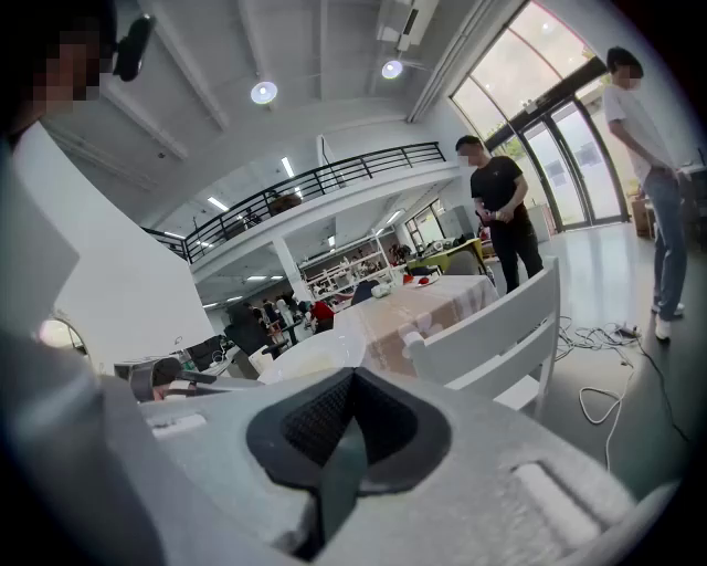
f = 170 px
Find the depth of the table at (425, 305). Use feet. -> approximately 2.0 ft
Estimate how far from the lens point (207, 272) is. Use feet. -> approximately 10.3 ft
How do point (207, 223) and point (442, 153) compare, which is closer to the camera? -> point (207, 223)
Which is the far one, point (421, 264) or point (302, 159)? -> point (302, 159)
